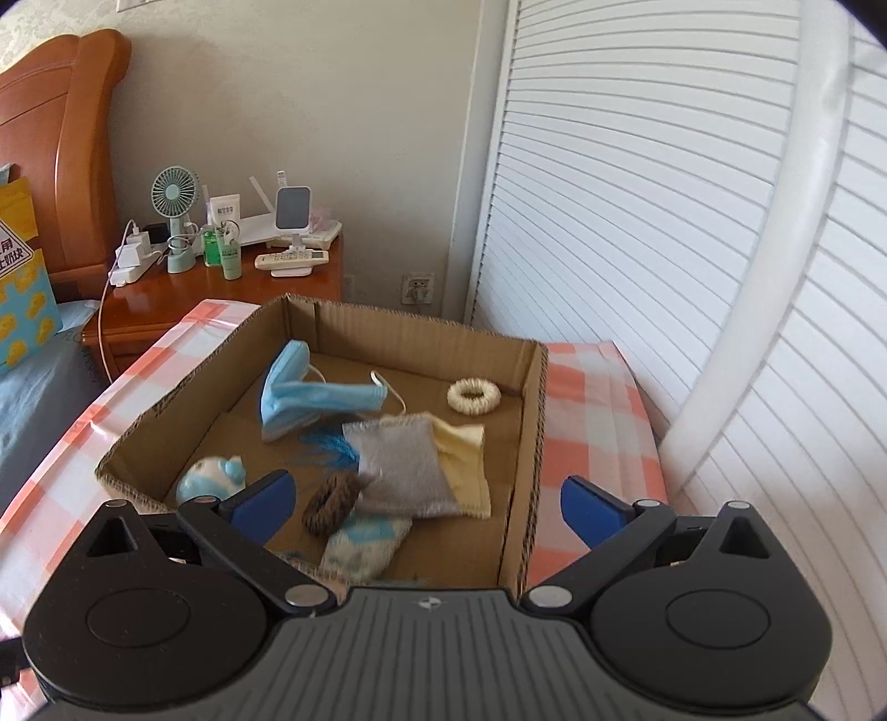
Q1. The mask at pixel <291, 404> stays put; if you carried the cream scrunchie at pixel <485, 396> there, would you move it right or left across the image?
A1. Left.

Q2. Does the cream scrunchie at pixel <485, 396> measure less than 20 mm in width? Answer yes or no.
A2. No.

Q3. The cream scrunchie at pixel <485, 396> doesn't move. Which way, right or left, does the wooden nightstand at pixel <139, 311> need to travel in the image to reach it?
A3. Right.

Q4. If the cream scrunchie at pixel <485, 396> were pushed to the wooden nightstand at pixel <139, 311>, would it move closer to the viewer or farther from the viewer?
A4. Farther.

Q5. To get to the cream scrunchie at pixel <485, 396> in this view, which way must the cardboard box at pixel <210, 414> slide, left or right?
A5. Right.

